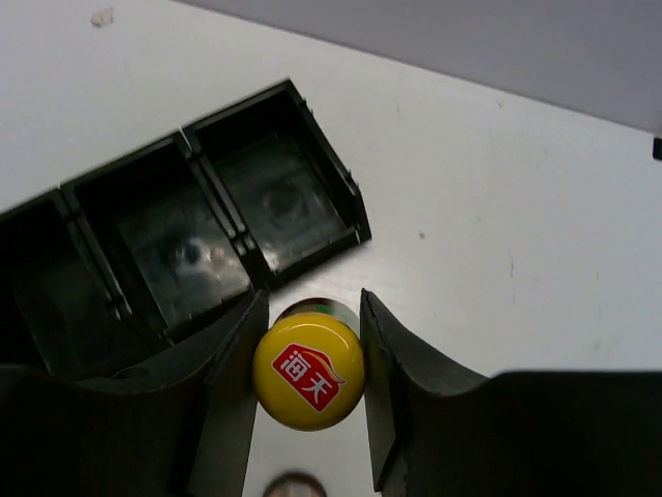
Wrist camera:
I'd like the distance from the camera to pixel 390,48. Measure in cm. 50.0 cm
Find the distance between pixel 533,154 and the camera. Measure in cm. 50.2 cm
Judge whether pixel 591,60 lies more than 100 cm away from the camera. nope
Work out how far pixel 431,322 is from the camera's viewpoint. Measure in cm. 44.7 cm
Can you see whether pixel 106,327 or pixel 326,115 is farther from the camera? pixel 326,115
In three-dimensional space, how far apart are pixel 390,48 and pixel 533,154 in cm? 22.2 cm
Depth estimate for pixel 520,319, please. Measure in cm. 45.6 cm
